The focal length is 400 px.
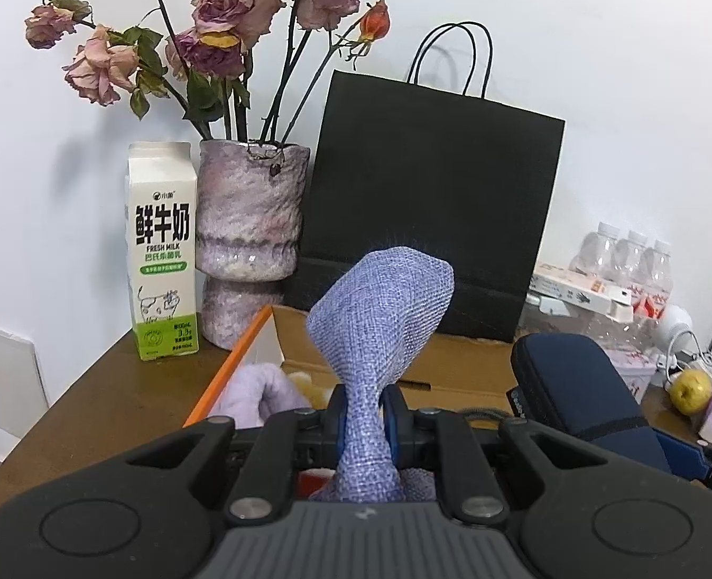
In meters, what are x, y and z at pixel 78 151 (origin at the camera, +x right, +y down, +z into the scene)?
(-0.436, -0.217, 0.478)

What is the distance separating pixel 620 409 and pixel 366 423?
0.445ft

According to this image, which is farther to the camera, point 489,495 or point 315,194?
point 315,194

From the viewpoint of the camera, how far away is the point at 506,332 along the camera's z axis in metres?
0.425

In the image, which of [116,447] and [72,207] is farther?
[72,207]

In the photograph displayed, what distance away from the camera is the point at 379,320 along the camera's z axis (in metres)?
0.147

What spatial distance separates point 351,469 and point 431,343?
330 millimetres

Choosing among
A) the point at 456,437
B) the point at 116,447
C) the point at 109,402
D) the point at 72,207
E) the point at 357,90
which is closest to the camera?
the point at 456,437

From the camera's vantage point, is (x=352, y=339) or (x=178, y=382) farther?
(x=178, y=382)

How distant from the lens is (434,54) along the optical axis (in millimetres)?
436

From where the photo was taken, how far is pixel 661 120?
43.2cm

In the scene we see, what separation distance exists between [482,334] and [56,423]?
451mm

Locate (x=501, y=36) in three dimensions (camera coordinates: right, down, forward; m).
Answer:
(0.190, -0.335, 0.418)

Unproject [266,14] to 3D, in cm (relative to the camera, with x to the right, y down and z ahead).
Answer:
(-7.6, -22.8, 26.4)

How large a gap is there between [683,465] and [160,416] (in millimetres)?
391

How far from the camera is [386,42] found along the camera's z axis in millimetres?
430

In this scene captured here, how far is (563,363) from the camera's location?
0.578 feet

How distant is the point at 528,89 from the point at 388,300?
0.448m

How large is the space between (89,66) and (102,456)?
32.2cm

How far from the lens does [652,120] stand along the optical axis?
1.425 ft

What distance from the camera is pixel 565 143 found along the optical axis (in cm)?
46.2

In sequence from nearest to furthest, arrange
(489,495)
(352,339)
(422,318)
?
(489,495) < (352,339) < (422,318)

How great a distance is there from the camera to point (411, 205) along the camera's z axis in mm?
393
